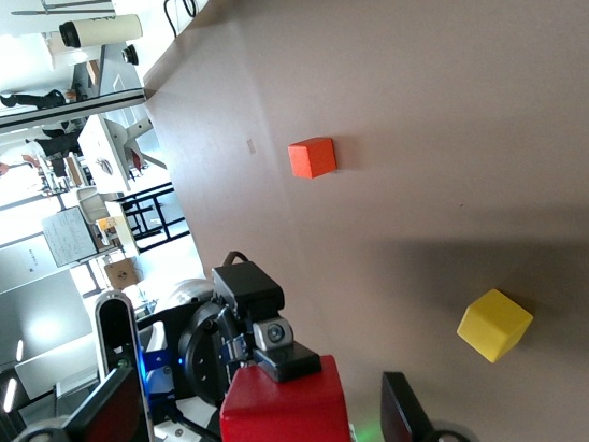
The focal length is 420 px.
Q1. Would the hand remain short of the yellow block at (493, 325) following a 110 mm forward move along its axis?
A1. Yes.

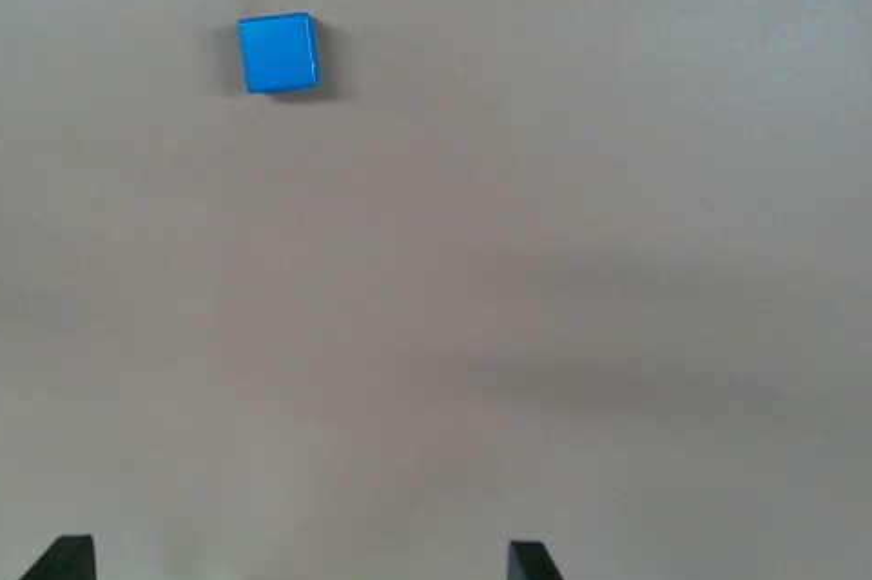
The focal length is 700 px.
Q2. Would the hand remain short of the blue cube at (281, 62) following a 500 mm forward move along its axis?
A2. No.

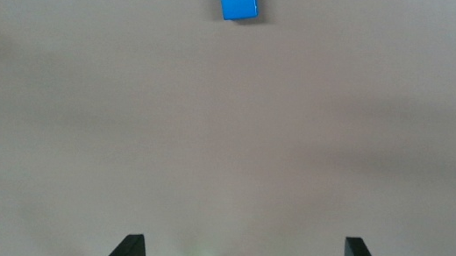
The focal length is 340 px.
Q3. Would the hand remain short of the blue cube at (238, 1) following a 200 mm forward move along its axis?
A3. Yes.

